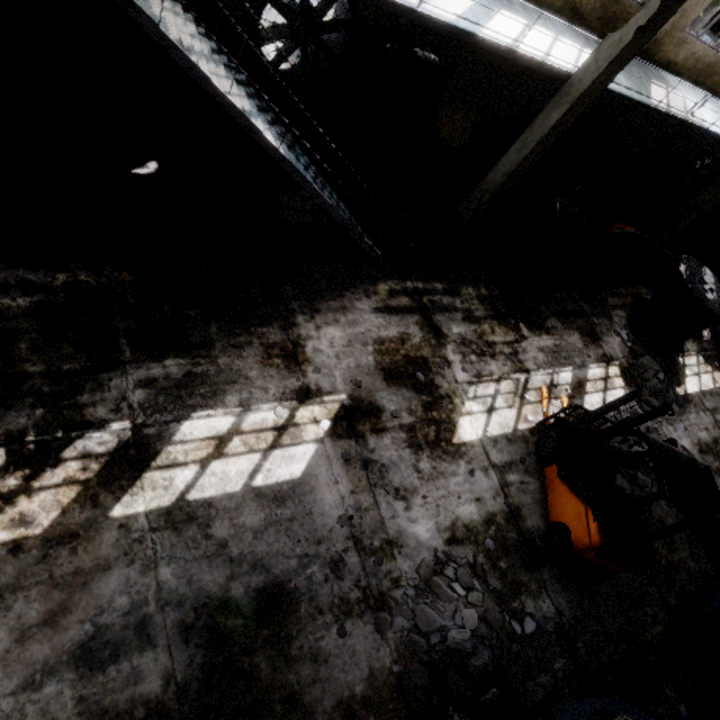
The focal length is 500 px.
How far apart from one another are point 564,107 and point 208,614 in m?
10.9

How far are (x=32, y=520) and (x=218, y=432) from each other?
7.96ft

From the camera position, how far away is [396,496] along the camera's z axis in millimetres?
8073

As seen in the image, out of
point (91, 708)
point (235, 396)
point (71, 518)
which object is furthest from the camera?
point (235, 396)

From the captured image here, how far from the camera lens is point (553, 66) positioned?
31.9ft

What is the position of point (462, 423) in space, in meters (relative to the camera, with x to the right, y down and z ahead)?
(1.94, 1.22, 9.58)

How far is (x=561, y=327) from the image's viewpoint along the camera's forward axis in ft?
42.3

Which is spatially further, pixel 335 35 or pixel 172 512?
pixel 335 35

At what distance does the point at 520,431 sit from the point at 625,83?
8379 mm

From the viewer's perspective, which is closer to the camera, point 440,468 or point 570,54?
point 440,468

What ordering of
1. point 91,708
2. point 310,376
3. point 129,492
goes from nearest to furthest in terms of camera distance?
point 91,708
point 129,492
point 310,376

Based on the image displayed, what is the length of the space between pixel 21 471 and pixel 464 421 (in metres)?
7.09

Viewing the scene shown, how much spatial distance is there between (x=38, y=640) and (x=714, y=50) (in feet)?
66.4

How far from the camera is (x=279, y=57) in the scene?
10.4 m

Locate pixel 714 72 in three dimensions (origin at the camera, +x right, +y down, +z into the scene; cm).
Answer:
(1067, -863, 1536)

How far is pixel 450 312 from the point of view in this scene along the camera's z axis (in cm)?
1108

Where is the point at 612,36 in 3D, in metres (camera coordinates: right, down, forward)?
(4.60, -5.88, 9.25)

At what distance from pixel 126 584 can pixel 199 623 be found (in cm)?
98

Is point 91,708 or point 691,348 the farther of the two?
point 691,348

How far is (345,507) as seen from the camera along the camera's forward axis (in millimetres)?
7549

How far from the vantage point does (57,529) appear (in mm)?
5692

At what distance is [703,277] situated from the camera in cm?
1434

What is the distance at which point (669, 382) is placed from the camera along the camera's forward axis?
14.1 meters
